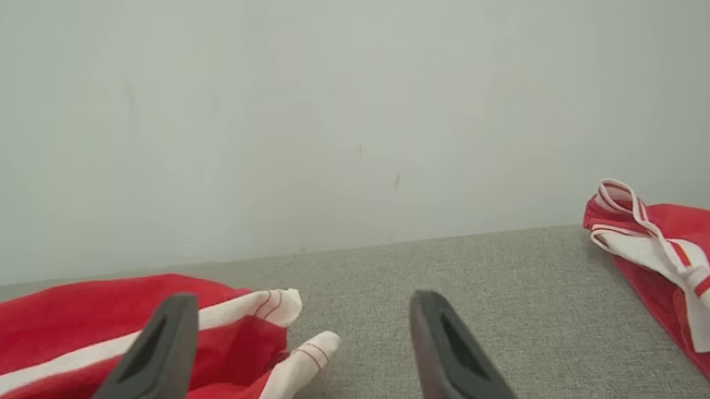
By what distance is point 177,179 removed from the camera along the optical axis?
0.57 meters

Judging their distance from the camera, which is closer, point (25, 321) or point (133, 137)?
point (25, 321)

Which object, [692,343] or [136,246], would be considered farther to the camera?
[136,246]

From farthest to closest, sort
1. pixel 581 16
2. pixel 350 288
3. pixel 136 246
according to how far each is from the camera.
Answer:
pixel 136 246 > pixel 581 16 > pixel 350 288

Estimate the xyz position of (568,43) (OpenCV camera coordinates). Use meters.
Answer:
(0.177, -0.129, 0.468)

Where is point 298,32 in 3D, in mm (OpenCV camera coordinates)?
(-52, -151, 497)

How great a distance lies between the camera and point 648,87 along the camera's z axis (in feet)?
1.55

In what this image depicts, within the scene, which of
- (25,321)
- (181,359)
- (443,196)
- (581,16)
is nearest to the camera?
(181,359)

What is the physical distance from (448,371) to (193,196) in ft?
1.72

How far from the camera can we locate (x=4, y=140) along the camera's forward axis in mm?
586

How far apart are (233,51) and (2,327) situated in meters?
0.36

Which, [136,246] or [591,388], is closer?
[591,388]

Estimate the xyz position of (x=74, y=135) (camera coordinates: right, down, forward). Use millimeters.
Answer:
(-304, -70, 569)

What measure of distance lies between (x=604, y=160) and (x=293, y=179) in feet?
0.95

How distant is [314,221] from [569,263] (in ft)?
0.96

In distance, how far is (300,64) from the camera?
1.663 feet

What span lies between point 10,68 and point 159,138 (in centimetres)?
17.8

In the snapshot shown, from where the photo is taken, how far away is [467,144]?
20.11 inches

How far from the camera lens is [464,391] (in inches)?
3.22

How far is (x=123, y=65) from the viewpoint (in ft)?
1.75

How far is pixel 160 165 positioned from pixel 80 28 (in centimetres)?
15.2

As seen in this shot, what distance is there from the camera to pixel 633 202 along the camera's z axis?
0.31 m

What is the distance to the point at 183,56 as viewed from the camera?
520 mm
